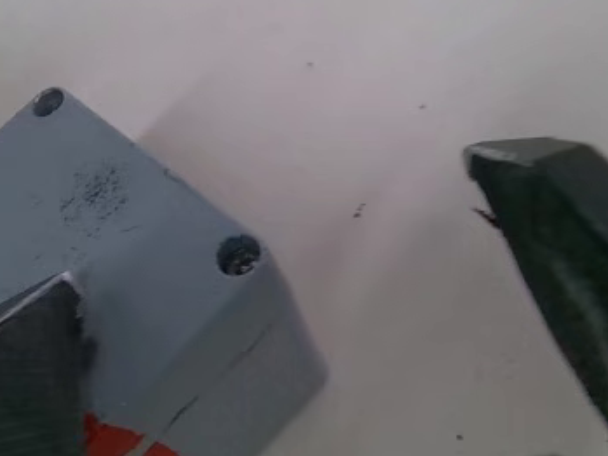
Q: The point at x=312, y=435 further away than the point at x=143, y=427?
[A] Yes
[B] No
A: [A]
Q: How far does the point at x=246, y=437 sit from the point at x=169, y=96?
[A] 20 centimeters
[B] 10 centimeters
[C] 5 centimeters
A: [B]
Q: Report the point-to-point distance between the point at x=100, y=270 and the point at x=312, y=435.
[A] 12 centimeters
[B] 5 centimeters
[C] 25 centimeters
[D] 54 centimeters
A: [B]
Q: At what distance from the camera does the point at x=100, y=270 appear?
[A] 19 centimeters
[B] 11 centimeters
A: [B]
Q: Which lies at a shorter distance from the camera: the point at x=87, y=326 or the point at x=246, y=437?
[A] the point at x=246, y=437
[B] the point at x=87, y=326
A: [B]
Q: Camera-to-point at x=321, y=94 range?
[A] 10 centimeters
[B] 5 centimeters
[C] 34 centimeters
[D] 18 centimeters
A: [D]
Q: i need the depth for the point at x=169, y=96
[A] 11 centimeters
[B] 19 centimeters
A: [B]
